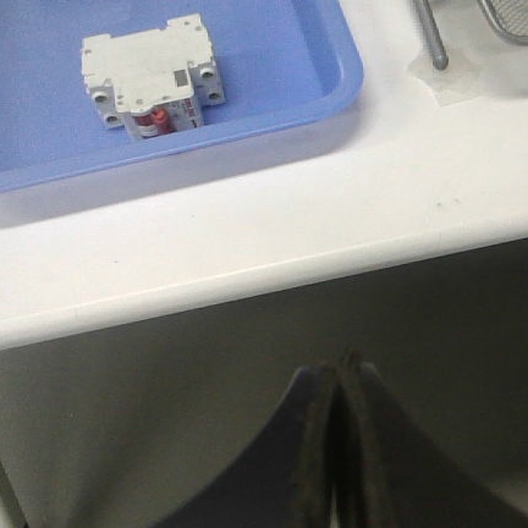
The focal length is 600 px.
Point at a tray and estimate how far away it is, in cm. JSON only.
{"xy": [308, 67], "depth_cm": 39.9}
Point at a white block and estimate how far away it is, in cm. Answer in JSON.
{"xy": [147, 87], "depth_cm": 34.9}
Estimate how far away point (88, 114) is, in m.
0.388
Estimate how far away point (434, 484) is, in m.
0.075
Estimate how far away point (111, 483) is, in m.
1.026
